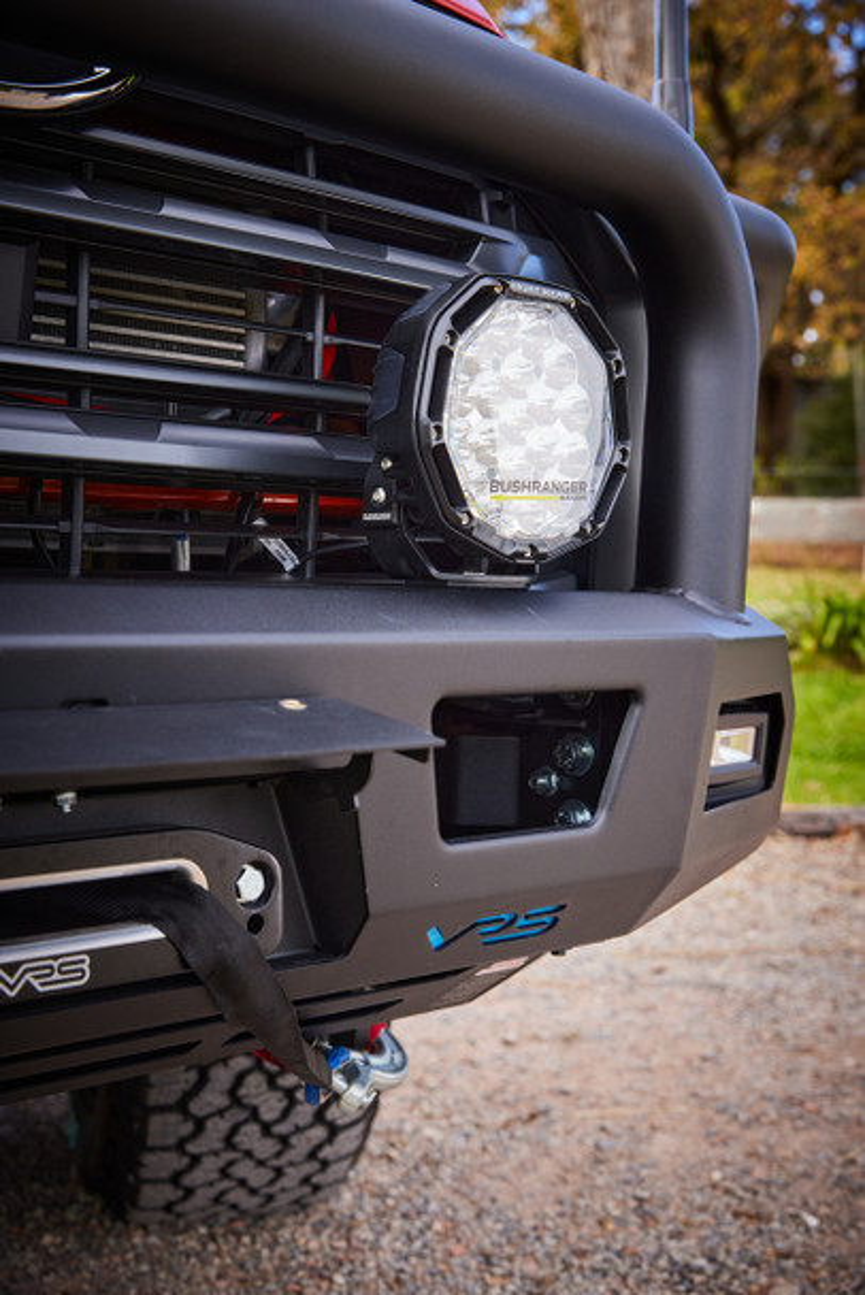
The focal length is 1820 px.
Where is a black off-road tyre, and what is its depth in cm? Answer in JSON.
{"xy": [211, 1142], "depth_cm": 177.7}
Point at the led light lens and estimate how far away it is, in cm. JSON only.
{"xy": [529, 422], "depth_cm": 136.1}
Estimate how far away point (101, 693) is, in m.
1.16
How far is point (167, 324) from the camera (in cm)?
137.8
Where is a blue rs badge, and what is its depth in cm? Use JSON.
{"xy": [501, 927], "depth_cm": 139.0}
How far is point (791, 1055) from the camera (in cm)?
232.0
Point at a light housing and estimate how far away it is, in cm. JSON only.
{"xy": [493, 431], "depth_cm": 134.5}
